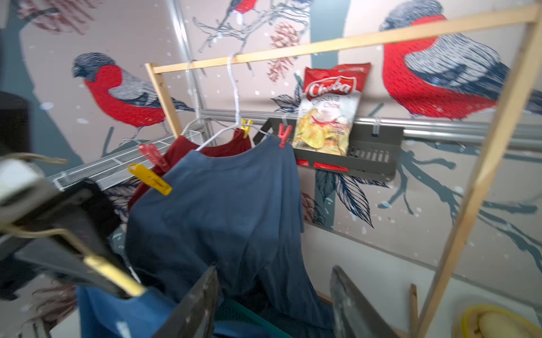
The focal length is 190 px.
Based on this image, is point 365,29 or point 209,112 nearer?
point 365,29

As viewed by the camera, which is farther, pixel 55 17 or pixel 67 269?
pixel 55 17

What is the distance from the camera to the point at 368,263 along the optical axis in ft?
2.035

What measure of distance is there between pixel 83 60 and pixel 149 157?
51.9cm

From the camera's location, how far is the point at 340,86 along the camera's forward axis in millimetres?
497

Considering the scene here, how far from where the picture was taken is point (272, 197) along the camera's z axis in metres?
0.450

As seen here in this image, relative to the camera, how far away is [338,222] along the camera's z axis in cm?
76.6

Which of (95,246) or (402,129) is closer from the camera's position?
(95,246)

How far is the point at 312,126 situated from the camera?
513 millimetres

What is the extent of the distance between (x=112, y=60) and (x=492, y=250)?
1251 mm

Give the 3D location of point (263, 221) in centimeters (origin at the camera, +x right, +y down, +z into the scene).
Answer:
(-2.0, 11.8, 44.3)

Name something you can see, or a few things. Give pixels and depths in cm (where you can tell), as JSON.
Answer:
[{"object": "dark red t-shirt", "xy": [182, 149]}, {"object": "blue t-shirt", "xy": [229, 211], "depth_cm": 36.8}]

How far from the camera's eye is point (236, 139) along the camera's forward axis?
0.538 m

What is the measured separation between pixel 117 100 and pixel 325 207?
84.0cm

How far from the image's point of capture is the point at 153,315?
0.586 ft

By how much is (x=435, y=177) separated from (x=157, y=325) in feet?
2.215

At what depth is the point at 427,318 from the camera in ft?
1.222

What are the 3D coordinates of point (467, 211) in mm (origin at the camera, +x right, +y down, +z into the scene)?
(267, 57, 259)
